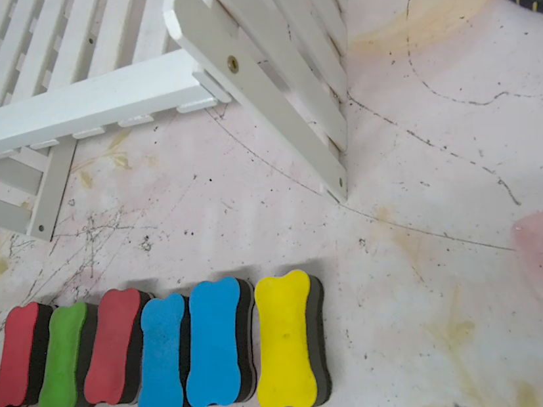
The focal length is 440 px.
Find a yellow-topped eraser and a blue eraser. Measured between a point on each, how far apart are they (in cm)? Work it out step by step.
Yellow-topped eraser: at (288, 297), depth ≈ 25.9 cm
Blue eraser: at (222, 365), depth ≈ 26.4 cm
Difference in the image plane ≈ 5.6 cm
Depth difference = 26.4 - 25.9 = 0.5 cm
Straight-line distance = sqrt(difference in the image plane^2 + depth difference^2) = sqrt(5.6^2 + 0.5^2) = 5.6 cm
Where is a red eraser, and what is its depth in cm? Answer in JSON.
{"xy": [25, 338], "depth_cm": 34.3}
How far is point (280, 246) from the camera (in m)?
0.298
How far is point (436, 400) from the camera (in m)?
0.227
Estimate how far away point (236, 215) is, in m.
0.323
